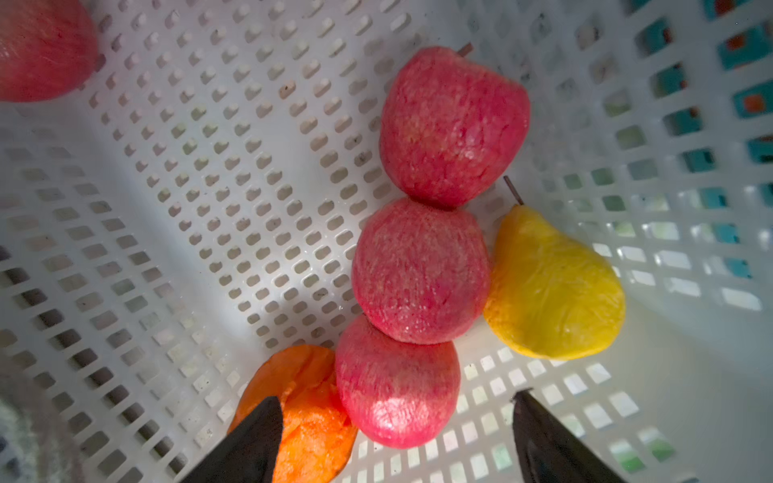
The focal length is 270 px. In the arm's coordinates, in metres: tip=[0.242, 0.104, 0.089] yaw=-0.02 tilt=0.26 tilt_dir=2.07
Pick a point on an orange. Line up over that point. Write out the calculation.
Orange: at (309, 413)
Where the gripper would land: (393, 384)
Offset right in the image ≈ -0.040 m
Offset up in the image ≈ -0.024 m
Image right, in the arm's axes = (cos(yaw), sin(yaw)) = (cos(-0.02), sin(-0.02)) = (1.000, -0.020)
Image up, in the arm's axes = (-sin(yaw), cos(yaw)) = (0.020, 1.000)
Move = offset right * image right + offset up * image up = -0.040 * (1.000, -0.020) + (-0.024) * (0.020, 1.000) = (-0.040, -0.023) m
Goal = tip + move = (0.242, 0.104) + (-0.040, -0.023) = (0.202, 0.081) m
Distance to move = sqrt((-0.040)^2 + (-0.023)^2) = 0.046 m
Lined up to begin with (within 0.02 m)? 0.046 >= 0.02, so no
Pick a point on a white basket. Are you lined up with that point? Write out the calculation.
White basket: at (209, 175)
Where the gripper would land: (393, 384)
Offset right in the image ≈ -0.114 m
Offset up in the image ≈ 0.075 m
Image right, in the arm's axes = (cos(yaw), sin(yaw)) = (cos(-0.02), sin(-0.02)) = (1.000, -0.020)
Image up, in the arm's axes = (-sin(yaw), cos(yaw)) = (0.020, 1.000)
Move = offset right * image right + offset up * image up = -0.114 * (1.000, -0.020) + 0.075 * (0.020, 1.000) = (-0.113, 0.077) m
Goal = tip + move = (0.242, 0.104) + (-0.113, 0.077) = (0.129, 0.181) m
Distance to move = sqrt((-0.113)^2 + 0.077^2) = 0.137 m
Lined up (within 0.02 m)? 0.137 >= 0.02, so no
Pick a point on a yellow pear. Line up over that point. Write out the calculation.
Yellow pear: at (552, 288)
Where the gripper would land: (393, 384)
Offset right in the image ≈ 0.058 m
Offset up in the image ≈ 0.035 m
Image right, in the arm's axes = (cos(yaw), sin(yaw)) = (cos(-0.02), sin(-0.02)) = (1.000, -0.020)
Image up, in the arm's axes = (-sin(yaw), cos(yaw)) = (0.020, 1.000)
Move = offset right * image right + offset up * image up = 0.058 * (1.000, -0.020) + 0.035 * (0.020, 1.000) = (0.059, 0.034) m
Goal = tip + move = (0.242, 0.104) + (0.059, 0.034) = (0.301, 0.138) m
Distance to move = sqrt(0.059^2 + 0.034^2) = 0.068 m
Lined up to begin with (within 0.02 m)? 0.068 >= 0.02, so no
